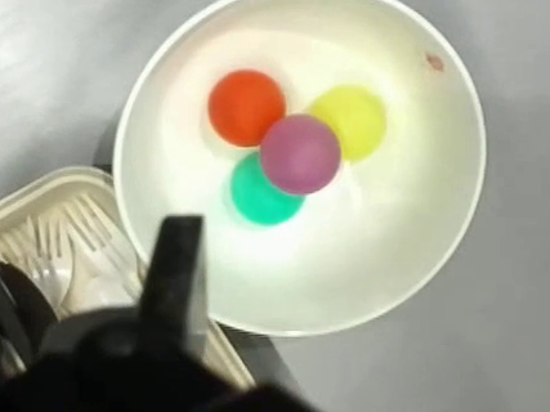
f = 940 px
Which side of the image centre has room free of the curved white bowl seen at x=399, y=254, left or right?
left
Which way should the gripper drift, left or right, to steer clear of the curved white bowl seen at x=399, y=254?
left
